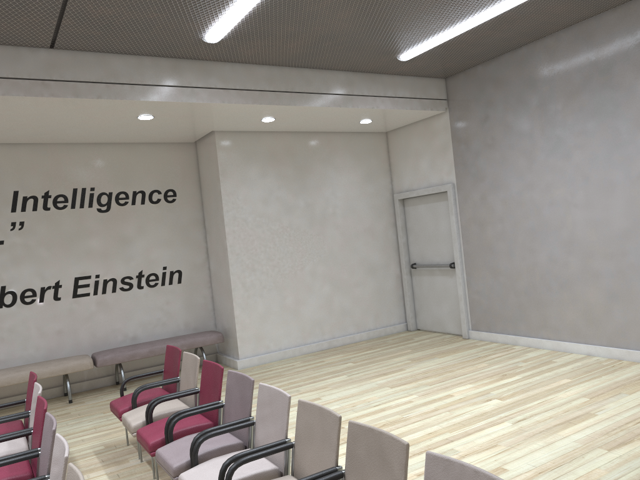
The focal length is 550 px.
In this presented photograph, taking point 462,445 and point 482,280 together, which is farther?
point 482,280

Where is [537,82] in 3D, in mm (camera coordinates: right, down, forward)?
(2791, -2028, 7101)

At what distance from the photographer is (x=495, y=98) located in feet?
25.2

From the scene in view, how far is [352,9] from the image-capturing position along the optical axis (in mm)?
5446

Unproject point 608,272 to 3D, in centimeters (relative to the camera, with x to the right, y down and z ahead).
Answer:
(340, 38, 654)

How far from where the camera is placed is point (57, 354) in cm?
768

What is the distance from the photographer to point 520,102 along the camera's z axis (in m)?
7.35

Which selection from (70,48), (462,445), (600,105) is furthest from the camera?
(600,105)

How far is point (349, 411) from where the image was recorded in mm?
5667

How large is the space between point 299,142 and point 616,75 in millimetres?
4516

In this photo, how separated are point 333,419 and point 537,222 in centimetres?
535

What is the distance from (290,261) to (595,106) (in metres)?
4.69

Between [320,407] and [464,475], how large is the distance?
41.9 inches

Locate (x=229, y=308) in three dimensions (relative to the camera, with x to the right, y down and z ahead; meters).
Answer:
(-1.35, 1.02, 8.29)

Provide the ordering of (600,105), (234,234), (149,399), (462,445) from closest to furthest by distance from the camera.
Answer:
(462,445)
(149,399)
(600,105)
(234,234)

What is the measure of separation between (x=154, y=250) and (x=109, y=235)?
678mm

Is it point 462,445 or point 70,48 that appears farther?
point 70,48

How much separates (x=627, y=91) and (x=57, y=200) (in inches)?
290

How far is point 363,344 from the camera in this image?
8.98 metres

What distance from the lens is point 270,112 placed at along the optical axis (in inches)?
286

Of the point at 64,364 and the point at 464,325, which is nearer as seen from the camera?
the point at 64,364

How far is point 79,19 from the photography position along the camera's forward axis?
5.03 m

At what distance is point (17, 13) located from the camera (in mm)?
4774
